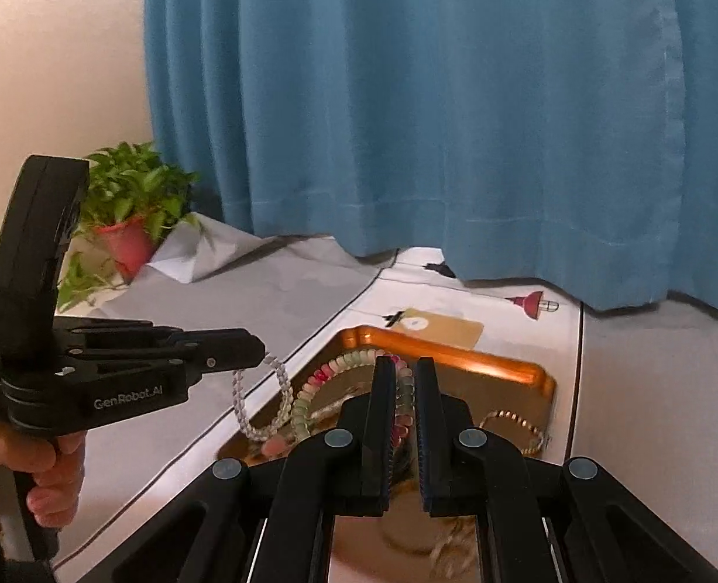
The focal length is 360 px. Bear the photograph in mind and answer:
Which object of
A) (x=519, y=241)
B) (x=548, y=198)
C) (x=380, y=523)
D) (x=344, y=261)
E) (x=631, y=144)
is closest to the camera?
(x=380, y=523)

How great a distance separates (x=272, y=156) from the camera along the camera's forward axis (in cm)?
63.3

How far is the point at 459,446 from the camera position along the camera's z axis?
7.5cm

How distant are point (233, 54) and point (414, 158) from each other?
432 mm

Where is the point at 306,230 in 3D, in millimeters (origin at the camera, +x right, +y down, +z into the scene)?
(-109, -124, 725)

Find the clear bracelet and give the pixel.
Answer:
(283, 380)

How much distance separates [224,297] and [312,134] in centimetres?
33.0

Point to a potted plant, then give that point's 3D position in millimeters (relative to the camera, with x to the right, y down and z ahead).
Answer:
(131, 204), at (-418, -148, 546)

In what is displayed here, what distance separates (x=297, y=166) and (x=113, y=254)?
44.6 centimetres

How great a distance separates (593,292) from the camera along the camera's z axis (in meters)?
0.37

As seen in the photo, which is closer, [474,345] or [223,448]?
[223,448]

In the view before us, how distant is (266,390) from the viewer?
37.8 cm

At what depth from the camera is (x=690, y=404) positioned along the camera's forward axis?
23.3 centimetres

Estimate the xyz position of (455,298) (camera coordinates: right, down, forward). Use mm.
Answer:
(136, 11, 497)

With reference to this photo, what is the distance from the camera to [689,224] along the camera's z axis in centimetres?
30.3

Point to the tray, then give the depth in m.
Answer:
[476, 356], 0.363 m

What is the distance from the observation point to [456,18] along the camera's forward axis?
33.2cm

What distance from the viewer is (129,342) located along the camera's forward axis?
0.586 ft

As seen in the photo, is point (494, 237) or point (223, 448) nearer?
point (223, 448)

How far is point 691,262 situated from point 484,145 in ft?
1.06
